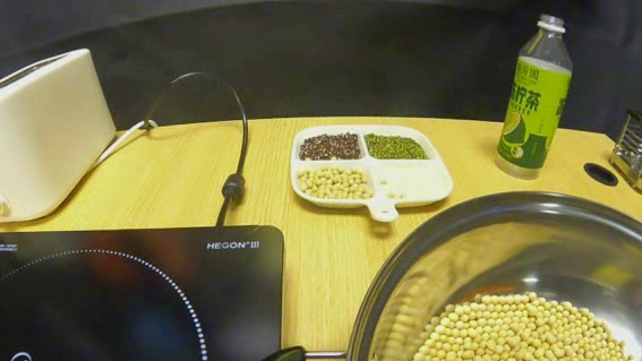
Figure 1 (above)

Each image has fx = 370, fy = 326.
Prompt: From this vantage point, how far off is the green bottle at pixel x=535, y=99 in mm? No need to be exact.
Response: 299mm

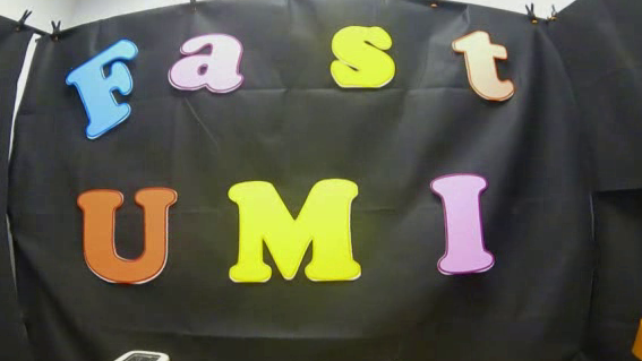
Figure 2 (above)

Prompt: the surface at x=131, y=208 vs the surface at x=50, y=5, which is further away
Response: the surface at x=50, y=5

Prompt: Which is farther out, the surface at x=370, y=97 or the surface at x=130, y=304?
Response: the surface at x=370, y=97

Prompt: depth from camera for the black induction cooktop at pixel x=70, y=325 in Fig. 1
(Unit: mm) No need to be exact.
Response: 147mm

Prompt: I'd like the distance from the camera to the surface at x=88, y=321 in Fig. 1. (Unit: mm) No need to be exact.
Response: 150mm

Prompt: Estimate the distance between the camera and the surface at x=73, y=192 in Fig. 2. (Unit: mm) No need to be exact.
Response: 868mm

